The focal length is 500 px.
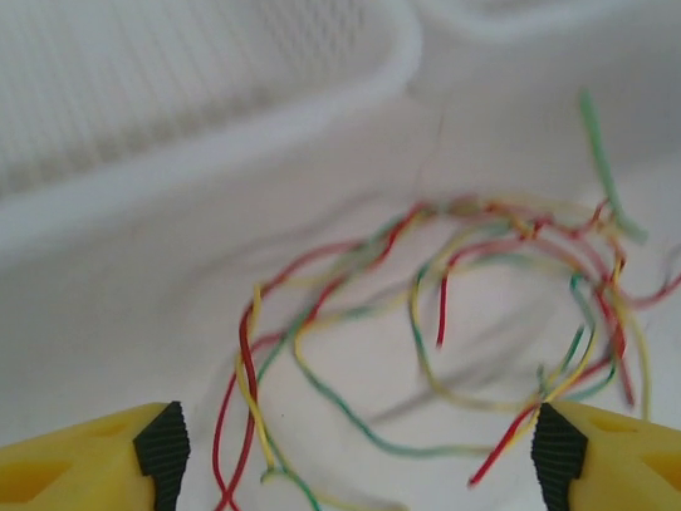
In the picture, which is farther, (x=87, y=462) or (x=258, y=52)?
(x=258, y=52)

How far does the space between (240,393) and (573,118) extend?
0.942 ft

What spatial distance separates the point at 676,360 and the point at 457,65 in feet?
0.71

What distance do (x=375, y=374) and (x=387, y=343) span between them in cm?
1.8

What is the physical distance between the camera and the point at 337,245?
0.938ft

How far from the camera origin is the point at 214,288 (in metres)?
0.27

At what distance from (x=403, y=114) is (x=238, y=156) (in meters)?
0.17

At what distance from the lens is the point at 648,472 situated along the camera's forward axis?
6.4cm

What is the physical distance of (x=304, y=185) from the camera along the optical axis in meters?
0.30

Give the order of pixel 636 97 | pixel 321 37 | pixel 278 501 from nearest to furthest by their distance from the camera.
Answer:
pixel 278 501 → pixel 321 37 → pixel 636 97

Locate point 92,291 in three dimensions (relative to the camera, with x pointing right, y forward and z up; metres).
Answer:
(-0.129, 0.259, -0.019)

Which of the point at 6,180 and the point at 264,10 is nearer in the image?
the point at 6,180

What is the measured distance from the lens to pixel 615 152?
1.106 ft

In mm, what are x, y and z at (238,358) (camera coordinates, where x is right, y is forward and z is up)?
(-53, 257, -53)

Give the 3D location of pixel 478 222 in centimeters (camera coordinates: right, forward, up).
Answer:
(8.5, 30.3, 2.0)

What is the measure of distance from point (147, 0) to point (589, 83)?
31.5 centimetres

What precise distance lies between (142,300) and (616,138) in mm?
327

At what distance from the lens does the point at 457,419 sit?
26.1 centimetres

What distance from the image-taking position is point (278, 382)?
0.26m

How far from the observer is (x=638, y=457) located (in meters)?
0.07

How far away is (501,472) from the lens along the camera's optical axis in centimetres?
25.5

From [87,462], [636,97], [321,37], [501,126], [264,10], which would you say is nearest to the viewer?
[87,462]

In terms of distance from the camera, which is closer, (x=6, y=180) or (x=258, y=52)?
(x=6, y=180)
